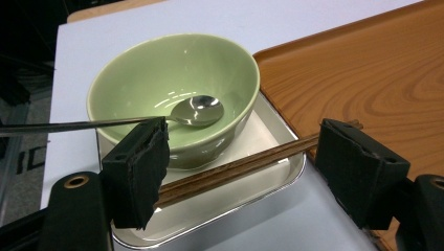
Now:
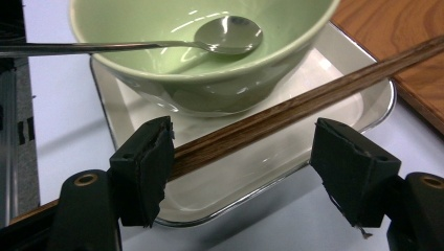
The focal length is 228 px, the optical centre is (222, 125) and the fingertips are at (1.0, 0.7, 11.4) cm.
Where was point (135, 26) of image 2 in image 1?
[129, 104]
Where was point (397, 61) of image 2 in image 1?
[308, 140]
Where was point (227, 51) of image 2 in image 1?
[195, 124]
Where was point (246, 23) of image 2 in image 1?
[212, 103]
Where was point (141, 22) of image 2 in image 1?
[134, 101]
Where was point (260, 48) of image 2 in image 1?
[220, 121]
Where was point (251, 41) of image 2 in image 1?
[214, 116]
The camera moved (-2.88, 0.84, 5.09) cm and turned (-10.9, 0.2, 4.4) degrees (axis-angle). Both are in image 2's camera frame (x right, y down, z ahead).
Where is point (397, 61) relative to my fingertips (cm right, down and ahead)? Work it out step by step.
Same point in image 1: (308, 140)
Lens distortion: small
Without the rotation = (308, 140) rotated by (10.9, -0.2, -4.4) degrees = (307, 90)
Shift in x = 307 - 397 = -90 px
Pixels from centre = 307 - 222 = 85 px
Depth = (focal length · move right - pixels from centre · move ahead) / shift = (228 · (-2.88) - 85 · 5.09) / (-90) = (-656.64 - 432.65) / (-90) = -1089.29 / (-90) = 12.1 cm
Right of the camera ≈ 9.4 cm
Down from the camera ≈ -3.5 cm
From the fingertips = (right, down, depth) - fingertips = (9.4, -3.5, 12.1) - (1.0, 0.7, 11.4) = (8.4, -4.2, 0.7) cm
If I closed now, would that point be between the fingertips? no
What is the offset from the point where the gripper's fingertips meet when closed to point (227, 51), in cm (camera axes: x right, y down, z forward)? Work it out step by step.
Same point in image 1: (195, 124)
Lens distortion: small
Without the rotation = (195, 124) rotated by (10.9, -0.2, -4.4) degrees = (192, 82)
Shift in x = 192 - 227 = -35 px
Pixels from centre = 192 - 222 = -30 px
Depth = (focal length · move right - pixels from centre · move ahead) / shift = (228 · (-2.88) - (-30) · 5.09) / (-35) = (-656.64 - (-152.7)) / (-35) = -503.94 / (-35) = 14.4 cm
Right of the camera = (x - centre x) · depth / focal length = (227 - 222) · 14.4 / 228 = 0.3 cm
Down from the camera = (y - centre y) · depth / focal length = (51 - 125) · 14.4 / 228 = -4.7 cm
From the fingertips = (right, down, depth) - fingertips = (0.3, -4.7, 14.4) - (1.0, 0.7, 11.4) = (-0.7, -5.4, 3.0) cm
If I closed now, would that point be between the fingertips? no
